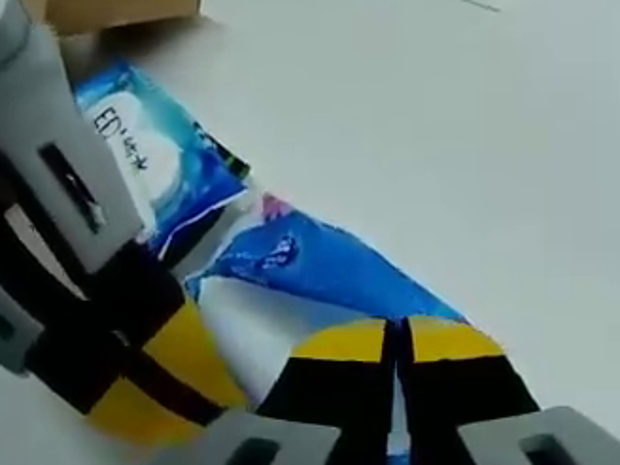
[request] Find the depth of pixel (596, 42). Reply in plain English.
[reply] The camera is 22.4 centimeters from pixel (596, 42).
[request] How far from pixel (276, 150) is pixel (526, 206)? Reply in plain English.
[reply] Best guess: 15.1 centimeters.
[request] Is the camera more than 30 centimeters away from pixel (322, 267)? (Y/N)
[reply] N
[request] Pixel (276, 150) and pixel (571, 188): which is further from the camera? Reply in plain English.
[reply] That's pixel (276, 150).
